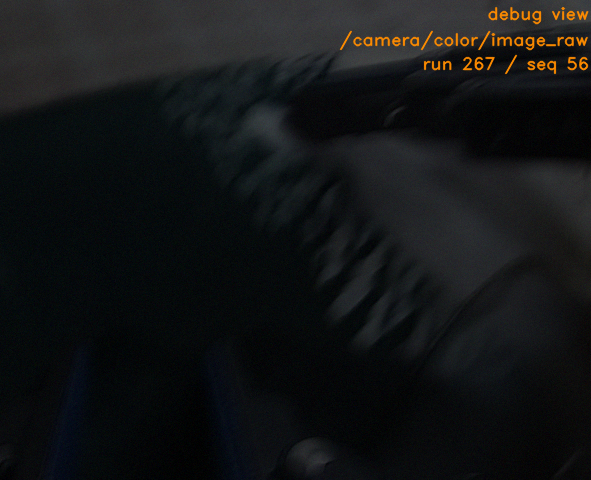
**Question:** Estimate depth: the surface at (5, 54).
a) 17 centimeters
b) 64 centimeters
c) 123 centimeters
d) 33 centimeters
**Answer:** a)

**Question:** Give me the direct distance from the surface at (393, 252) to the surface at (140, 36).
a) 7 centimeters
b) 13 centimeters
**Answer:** b)

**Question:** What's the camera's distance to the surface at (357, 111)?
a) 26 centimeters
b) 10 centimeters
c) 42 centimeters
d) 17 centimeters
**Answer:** d)

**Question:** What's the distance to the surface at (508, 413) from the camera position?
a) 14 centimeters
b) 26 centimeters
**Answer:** a)

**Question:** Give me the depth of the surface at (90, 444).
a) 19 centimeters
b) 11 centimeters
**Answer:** b)

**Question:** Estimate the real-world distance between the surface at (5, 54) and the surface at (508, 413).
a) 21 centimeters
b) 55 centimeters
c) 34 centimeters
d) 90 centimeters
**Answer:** a)

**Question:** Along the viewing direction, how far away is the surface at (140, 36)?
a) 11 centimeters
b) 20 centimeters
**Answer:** b)

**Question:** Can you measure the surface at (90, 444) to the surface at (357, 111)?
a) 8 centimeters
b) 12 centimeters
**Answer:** b)

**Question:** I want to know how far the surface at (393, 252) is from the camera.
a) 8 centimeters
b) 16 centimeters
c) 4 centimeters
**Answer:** b)

